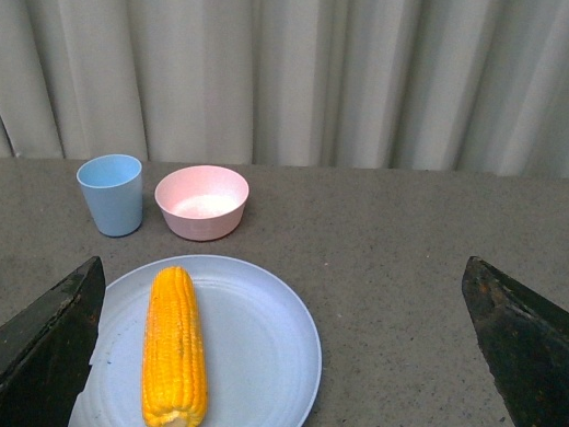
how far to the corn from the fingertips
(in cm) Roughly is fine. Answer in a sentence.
From the end effector fingertips to the corn it is 27 cm.

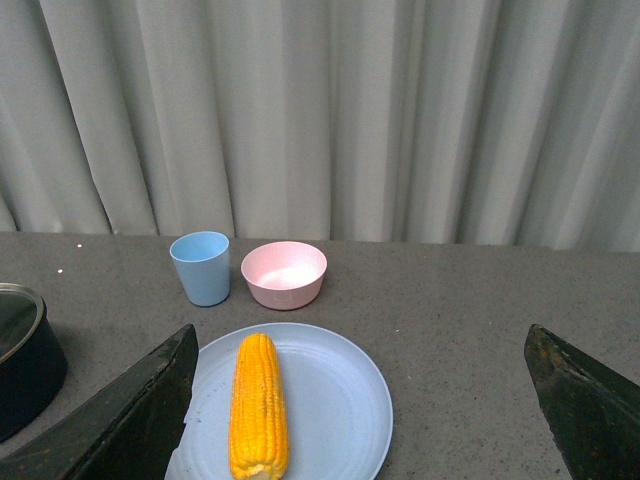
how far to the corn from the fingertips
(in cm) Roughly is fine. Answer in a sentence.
From the end effector fingertips to the corn it is 27 cm.

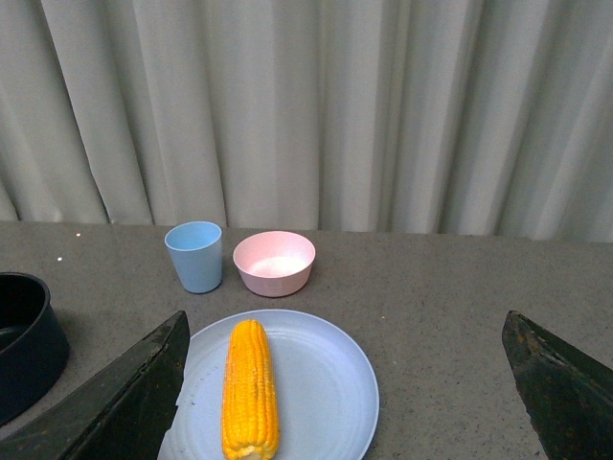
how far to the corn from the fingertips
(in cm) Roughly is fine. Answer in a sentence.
From the end effector fingertips to the corn it is 27 cm.

